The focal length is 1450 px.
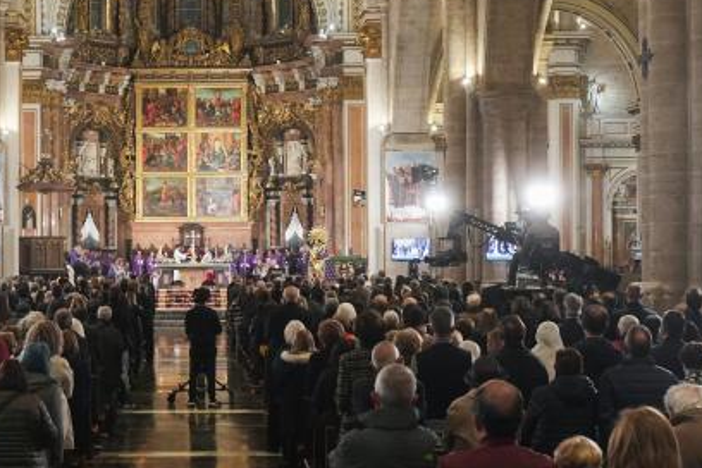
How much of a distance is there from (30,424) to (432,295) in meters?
11.4

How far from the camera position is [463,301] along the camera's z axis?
1616 centimetres

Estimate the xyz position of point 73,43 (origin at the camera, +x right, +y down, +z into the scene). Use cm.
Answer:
(-783, -536, 4036)

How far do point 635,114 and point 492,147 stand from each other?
20.3 m

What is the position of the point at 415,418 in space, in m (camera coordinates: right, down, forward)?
(0.25, 0.73, 5.84)

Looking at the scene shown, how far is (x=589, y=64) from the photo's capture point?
43722 millimetres

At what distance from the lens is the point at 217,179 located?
1765 inches

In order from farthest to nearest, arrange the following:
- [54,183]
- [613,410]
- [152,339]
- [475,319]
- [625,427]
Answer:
1. [54,183]
2. [152,339]
3. [475,319]
4. [613,410]
5. [625,427]

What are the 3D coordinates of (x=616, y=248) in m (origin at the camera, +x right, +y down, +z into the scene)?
(7.89, 0.41, 44.81)

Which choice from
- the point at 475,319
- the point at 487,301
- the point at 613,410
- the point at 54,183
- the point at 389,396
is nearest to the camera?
the point at 389,396

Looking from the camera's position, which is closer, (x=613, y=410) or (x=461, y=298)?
(x=613, y=410)

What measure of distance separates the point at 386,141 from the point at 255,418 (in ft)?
57.8

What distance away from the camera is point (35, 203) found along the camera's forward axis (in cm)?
3953

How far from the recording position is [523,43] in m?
23.0

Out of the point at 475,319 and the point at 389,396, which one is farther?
the point at 475,319

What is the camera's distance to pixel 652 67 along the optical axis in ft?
45.2

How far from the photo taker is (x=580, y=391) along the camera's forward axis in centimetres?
678

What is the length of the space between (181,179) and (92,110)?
140 inches

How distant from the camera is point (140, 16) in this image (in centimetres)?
4432

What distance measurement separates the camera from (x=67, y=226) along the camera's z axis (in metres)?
41.9

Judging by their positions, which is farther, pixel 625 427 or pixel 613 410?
pixel 613 410

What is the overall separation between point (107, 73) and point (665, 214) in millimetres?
31722

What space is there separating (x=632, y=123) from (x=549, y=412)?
37.1 m
